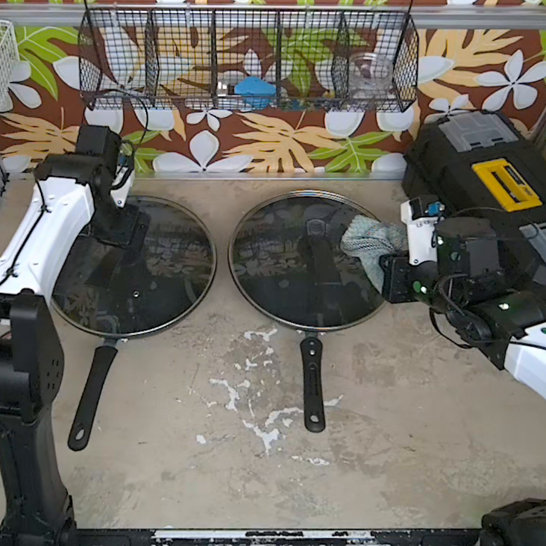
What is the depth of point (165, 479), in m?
0.833
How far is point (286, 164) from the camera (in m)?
1.254
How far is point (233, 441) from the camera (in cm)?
86.7
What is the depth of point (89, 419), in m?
0.785
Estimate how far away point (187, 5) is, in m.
0.941
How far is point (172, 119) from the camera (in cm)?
115.5
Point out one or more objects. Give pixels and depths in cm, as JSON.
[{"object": "blue object in basket", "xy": [257, 91], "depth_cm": 96.2}, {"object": "black wire basket", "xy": [215, 48], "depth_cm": 99.7}]
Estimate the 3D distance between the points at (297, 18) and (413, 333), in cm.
59.3
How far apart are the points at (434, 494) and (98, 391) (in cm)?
52.8
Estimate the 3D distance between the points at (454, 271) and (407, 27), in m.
0.494
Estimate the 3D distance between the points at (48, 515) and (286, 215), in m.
0.749
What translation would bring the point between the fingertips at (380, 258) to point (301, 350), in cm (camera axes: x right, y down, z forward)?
-11.6, 15.1, 4.0
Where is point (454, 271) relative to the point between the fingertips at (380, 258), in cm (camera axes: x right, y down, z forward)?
3.3, 0.5, -20.2
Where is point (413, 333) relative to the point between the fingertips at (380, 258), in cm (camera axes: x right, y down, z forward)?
9.9, 14.3, 14.2
